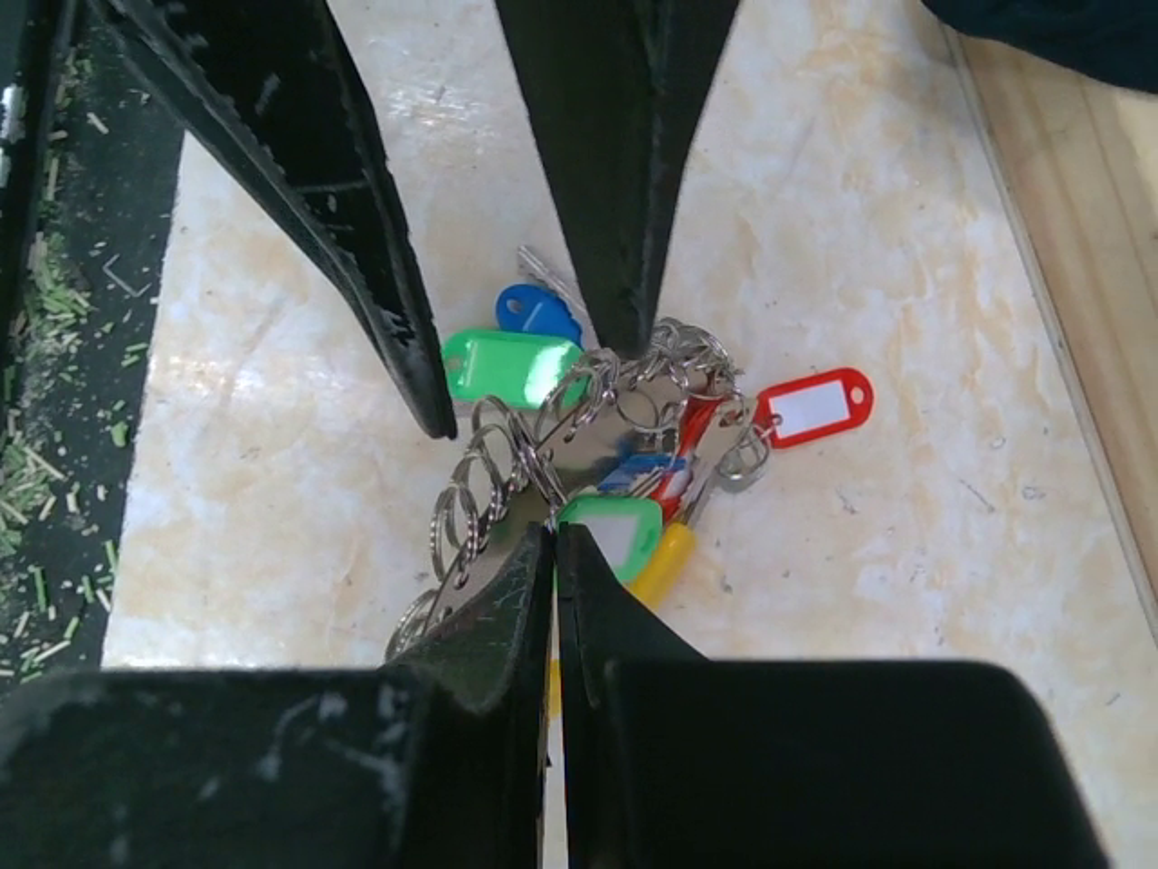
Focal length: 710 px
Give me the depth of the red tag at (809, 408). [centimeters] 24.8 cm.
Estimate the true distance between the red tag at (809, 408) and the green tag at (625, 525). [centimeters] 10.6 cm.
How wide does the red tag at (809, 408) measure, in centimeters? 2.1 cm.
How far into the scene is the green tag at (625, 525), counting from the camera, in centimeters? 17.4 cm.
